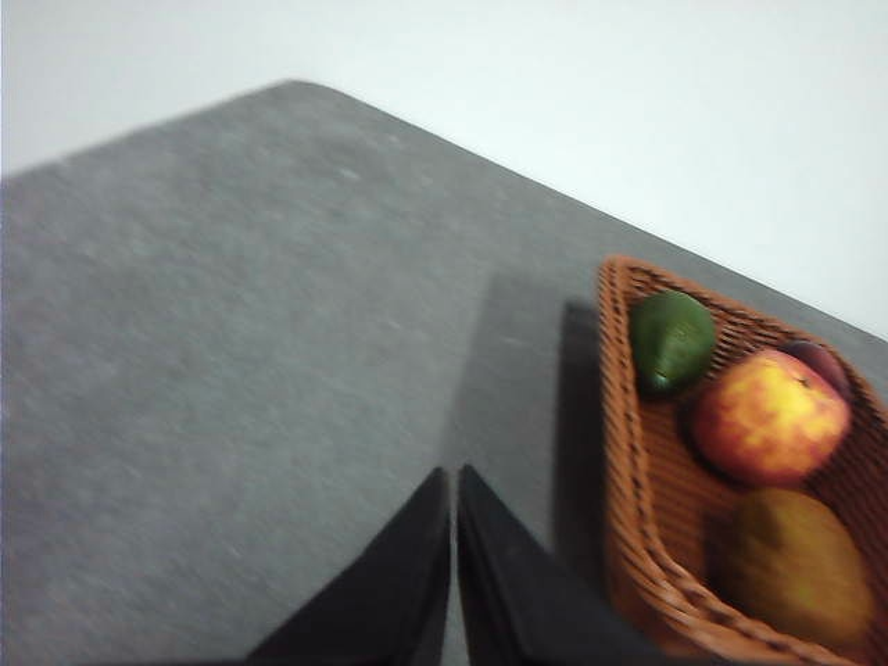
(1) From the camera's viewpoint, does the brown-yellow oval fruit located at (794, 575) sit closer or farther than the green avocado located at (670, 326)?
A. closer B. farther
Solution: A.
(2) Based on this photo, does the wicker basket located at (668, 500) appear right of the end effector?
A. Yes B. No
Solution: A.
(3) To line up with the brown-yellow oval fruit located at (794, 575), should the gripper sidestep left or right?
A. right B. left
Solution: A.
(4) left or right: gripper position relative to the green avocado in the image?
A. left B. right
Solution: A.
